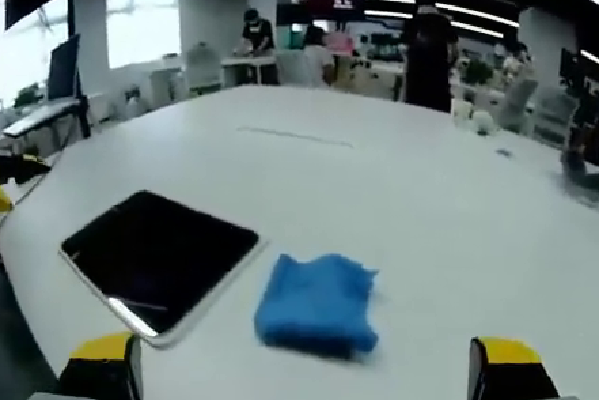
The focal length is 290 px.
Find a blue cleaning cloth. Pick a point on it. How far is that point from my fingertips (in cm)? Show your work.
Where the fingertips would meet: pixel (315, 329), depth ≈ 12.8 cm
Blue cleaning cloth: pixel (313, 306), depth ≈ 20.8 cm
Forward = object depth - fingertip depth = 20.8 - 12.8 = 8.0 cm
Right of the fingertips ≈ 0.5 cm
Down from the fingertips ≈ 1.6 cm
Straight-line distance = sqrt(forward^2 + right^2 + down^2) = sqrt(8.0^2 + 0.5^2 + 1.6^2) = 8.2 cm
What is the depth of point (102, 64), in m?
3.622
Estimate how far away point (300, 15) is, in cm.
342.3
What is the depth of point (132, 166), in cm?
49.0
